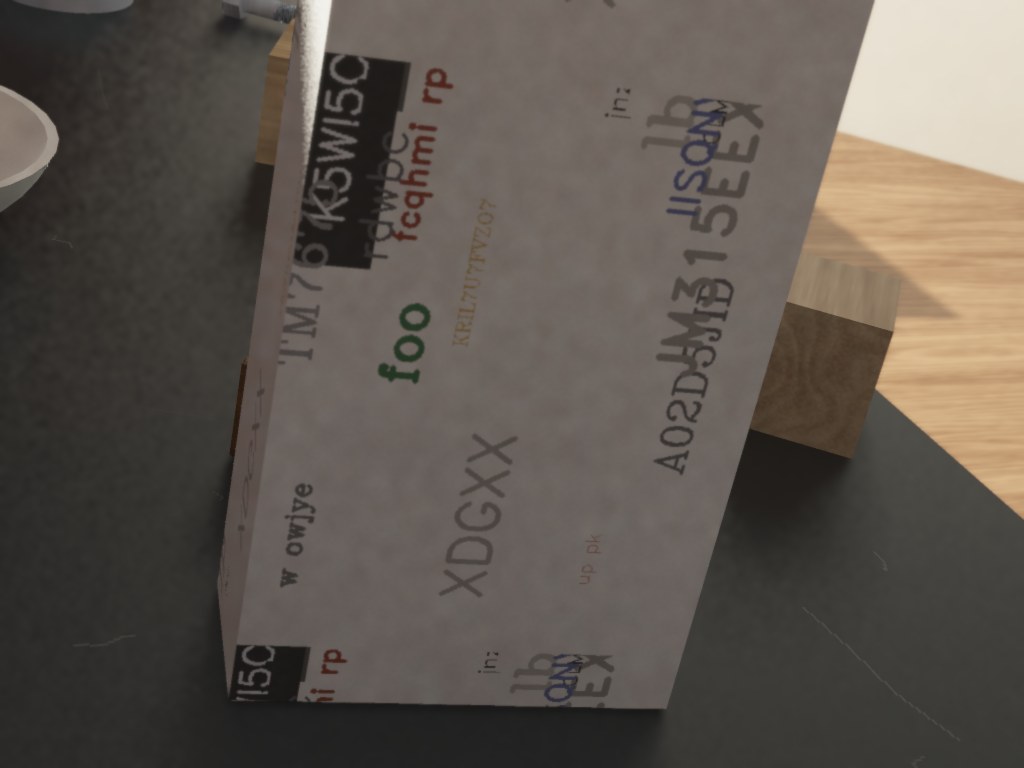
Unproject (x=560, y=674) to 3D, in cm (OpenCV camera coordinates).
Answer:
(0.9, 5.7, 33.7)

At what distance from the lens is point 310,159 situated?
0.274m

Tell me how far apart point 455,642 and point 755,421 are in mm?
159

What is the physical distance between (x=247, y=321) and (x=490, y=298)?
18.2 cm

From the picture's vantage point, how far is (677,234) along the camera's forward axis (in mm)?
294

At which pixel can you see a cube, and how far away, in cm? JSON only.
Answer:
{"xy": [827, 354], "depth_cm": 44.9}

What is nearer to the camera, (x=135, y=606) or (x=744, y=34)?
(x=744, y=34)

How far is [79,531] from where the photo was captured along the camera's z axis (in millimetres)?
363

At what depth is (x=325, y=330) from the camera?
28.9 centimetres

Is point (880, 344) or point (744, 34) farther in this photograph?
point (880, 344)

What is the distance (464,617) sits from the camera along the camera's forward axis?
1.067ft

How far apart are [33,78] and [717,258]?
1.192ft

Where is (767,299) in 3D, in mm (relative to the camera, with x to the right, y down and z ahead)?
(45, -15, 304)

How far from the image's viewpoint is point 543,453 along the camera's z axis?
1.019 ft

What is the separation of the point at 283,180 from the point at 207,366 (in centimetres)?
14.5

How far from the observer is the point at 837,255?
2488 mm

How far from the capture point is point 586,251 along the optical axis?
292 mm

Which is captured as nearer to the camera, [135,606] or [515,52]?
[515,52]
